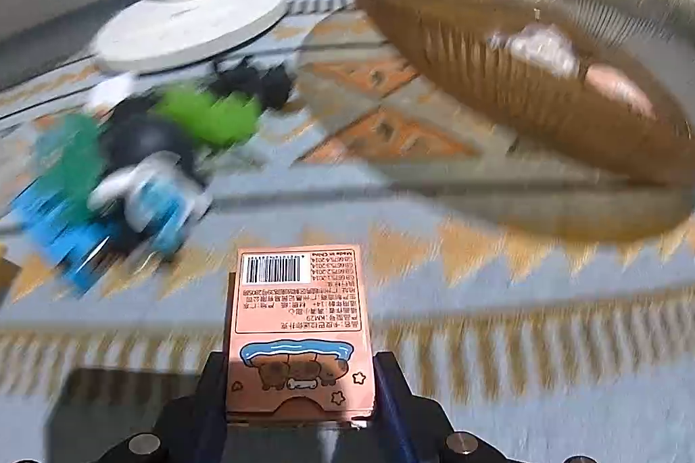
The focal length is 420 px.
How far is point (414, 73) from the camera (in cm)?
21.8
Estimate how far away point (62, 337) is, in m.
0.149
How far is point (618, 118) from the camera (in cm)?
9.1
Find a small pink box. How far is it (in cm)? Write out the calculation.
Pixel: (296, 326)
Edges: (225, 340), (369, 333)
Size in pixels = √((369 − 225)² + (340 − 333)²) = 144 px
Actual size ≈ 4.1 cm
Distance from the camera = focal length × actual size ÷ size in pixels = 420 × 4.1 ÷ 144 = 12.0 cm
